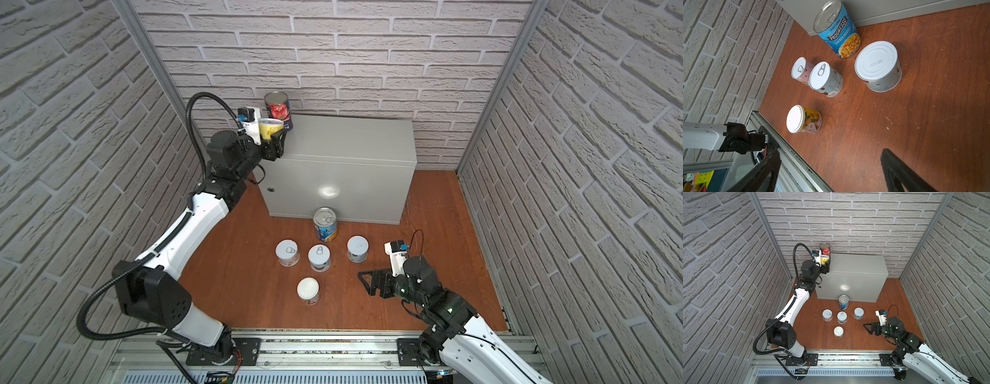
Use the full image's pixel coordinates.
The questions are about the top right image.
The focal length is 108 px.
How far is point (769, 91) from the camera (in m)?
0.622
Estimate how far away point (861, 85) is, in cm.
27.0
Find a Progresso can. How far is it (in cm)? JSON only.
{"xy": [837, 28], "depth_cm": 24.2}
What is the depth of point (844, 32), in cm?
25.5
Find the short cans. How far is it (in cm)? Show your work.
Pixel: (877, 66)
Edges: (872, 43), (883, 92)
Apparent size = sqrt((883 - 872)^2 + (92 - 43)^2) = 50 px
Actual size: about 9.6 cm
Depth = focal length * actual size / apparent size = 108 * 9.6 / 50 = 20.7 cm
